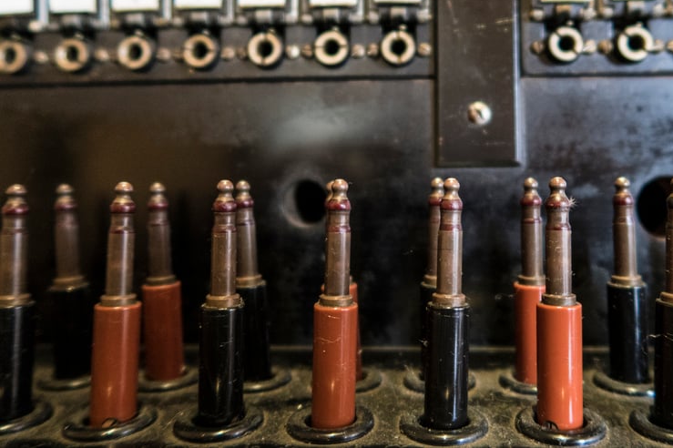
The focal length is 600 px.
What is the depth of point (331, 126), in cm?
22.1
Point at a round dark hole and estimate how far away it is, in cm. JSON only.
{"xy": [658, 206], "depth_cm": 23.0}
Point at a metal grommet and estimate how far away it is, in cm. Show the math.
Pixel: (215, 432)
Opposite edges: (172, 431), (261, 423)
Span in the image = √((261 - 172)² + (431 - 423)²) = 89 px
Actual span ≈ 2.5 cm
Distance from the camera = focal length · actual span / span in the image = 600 · 2.5 / 89 = 16.9 cm
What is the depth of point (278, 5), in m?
0.219
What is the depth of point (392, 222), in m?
0.218
